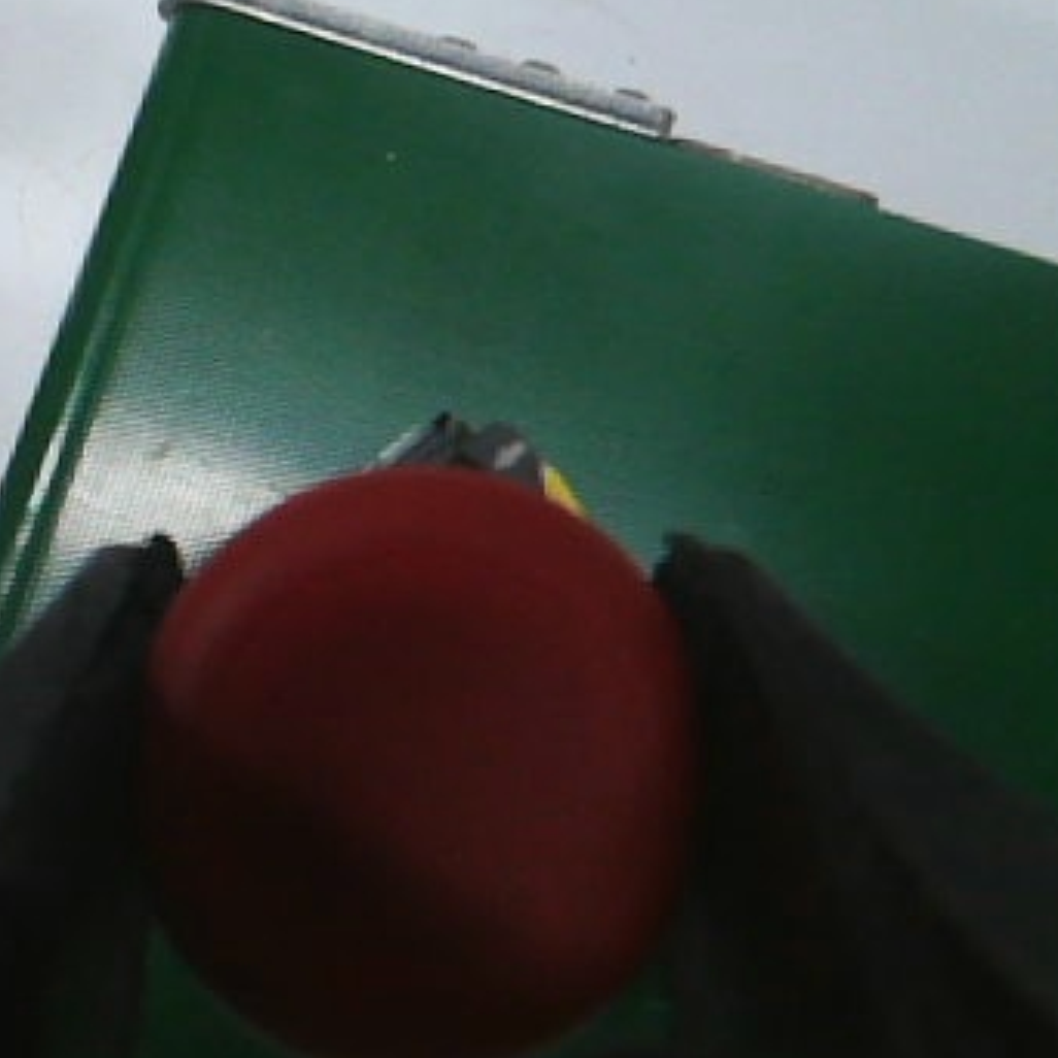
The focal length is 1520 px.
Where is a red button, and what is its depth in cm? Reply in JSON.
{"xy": [422, 728], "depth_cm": 10.0}
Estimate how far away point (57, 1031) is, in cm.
7.9
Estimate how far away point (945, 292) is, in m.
0.23
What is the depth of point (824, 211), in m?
0.23
